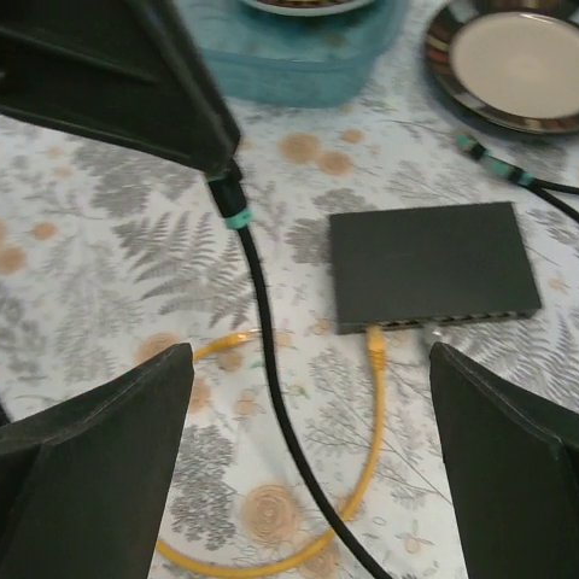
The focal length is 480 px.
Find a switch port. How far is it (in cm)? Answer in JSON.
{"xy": [374, 323], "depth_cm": 36.1}
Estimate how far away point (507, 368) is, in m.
0.365
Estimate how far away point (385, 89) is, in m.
0.495
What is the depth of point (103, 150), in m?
0.472
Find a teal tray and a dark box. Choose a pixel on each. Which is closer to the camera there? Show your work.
Teal tray: pixel (291, 72), depth ≈ 42.2 cm
Dark box: pixel (430, 265), depth ≈ 37.6 cm
Comparison: 37.6 < 42.2
Closer: dark box
